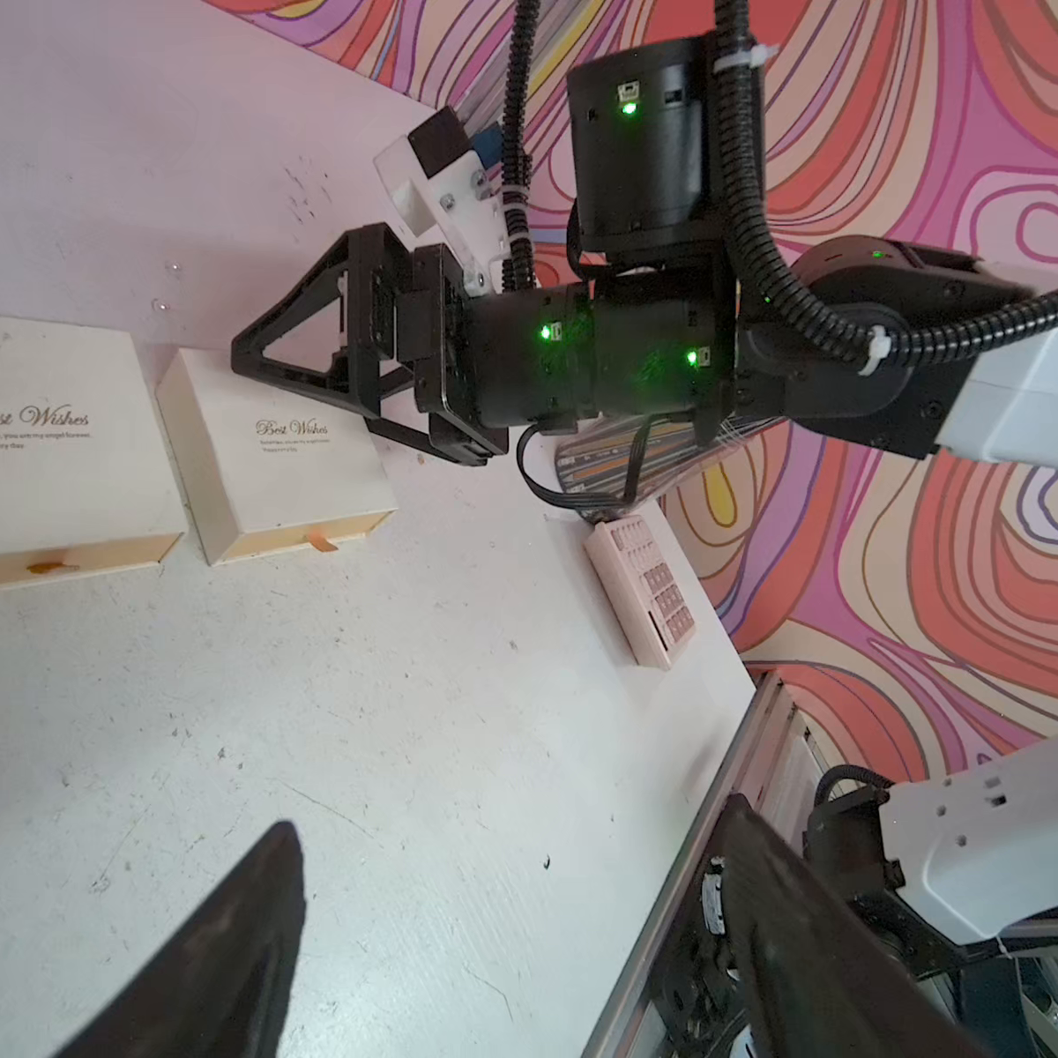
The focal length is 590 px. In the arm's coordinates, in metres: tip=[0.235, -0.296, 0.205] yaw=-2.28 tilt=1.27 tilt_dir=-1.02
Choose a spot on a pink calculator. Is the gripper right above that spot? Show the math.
Pink calculator: pixel (651, 587)
Going straight down, the gripper lands at: (120, 944)
Error right in the image ≈ 0.312 m
Error up in the image ≈ 0.249 m
Image right, in the arm's axes = (cos(yaw), sin(yaw)) = (cos(-2.28), sin(-2.28)) = (-0.651, -0.759)
Image up, in the arm's axes = (-sin(yaw), cos(yaw)) = (0.759, -0.651)
Move = error right · image right + error up · image up = 0.312 · (-0.651, -0.759) + 0.249 · (0.759, -0.651) = (-0.014, -0.399) m
Target = tip + move = (0.235, -0.296) + (-0.014, -0.399) = (0.221, -0.695) m
Length of the move = √((-0.014)² + (-0.399)²) = 0.399 m
Lined up (within 0.02 m)? 0.399 ≥ 0.02, so no
